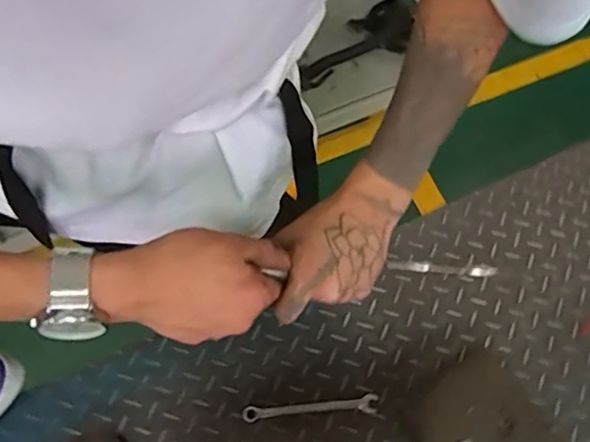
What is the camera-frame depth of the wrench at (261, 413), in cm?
69.4
